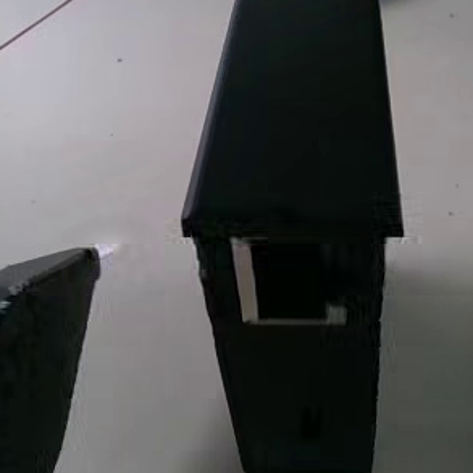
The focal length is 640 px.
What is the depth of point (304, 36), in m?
0.10
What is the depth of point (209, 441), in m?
0.10
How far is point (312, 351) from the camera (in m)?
0.08
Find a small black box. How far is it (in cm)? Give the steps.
Position in the image: (291, 213)
Edges: (183, 230), (402, 230)
Apparent size = 402 - 183 = 219 px
Physical size ≈ 2.5 cm
Depth = focal length * physical size / apparent size = 640 * 2.5 / 219 = 7.3 cm
